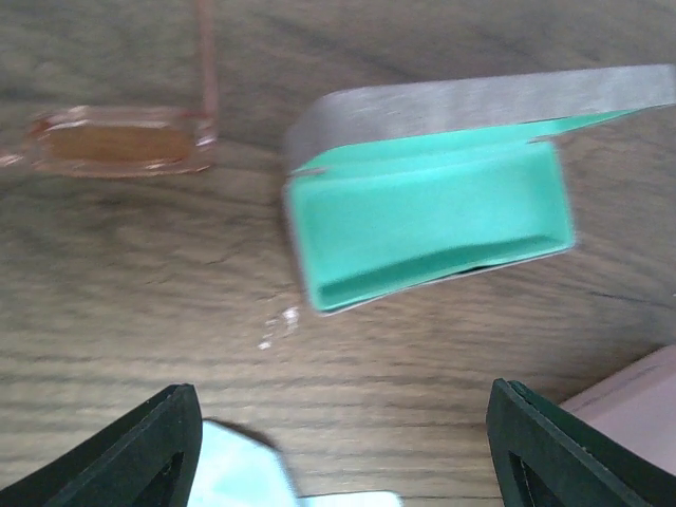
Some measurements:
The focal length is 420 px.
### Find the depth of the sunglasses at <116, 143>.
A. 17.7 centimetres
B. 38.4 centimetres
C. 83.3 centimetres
A.

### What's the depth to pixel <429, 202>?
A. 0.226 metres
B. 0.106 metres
A.

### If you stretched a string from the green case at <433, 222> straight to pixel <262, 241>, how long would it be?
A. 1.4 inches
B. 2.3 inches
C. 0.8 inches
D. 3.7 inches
D.

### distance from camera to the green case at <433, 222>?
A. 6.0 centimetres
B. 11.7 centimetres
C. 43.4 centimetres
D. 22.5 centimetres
D.

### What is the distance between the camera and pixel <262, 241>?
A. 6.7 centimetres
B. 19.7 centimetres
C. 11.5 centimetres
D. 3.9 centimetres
B.

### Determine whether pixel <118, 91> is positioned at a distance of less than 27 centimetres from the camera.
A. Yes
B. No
A.

